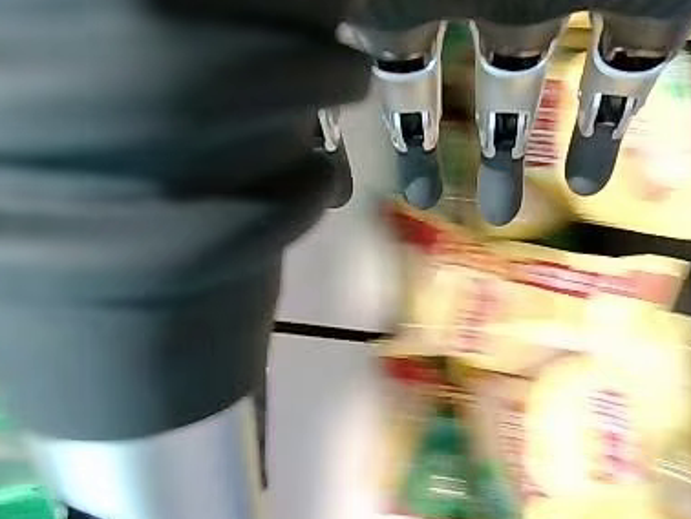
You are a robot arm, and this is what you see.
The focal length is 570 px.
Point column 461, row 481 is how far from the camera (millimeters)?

It's 562 mm away.

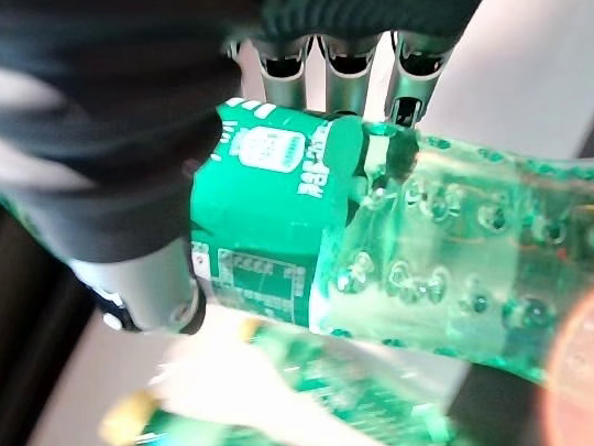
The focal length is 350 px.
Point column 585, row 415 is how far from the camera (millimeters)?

It's 140 mm away.

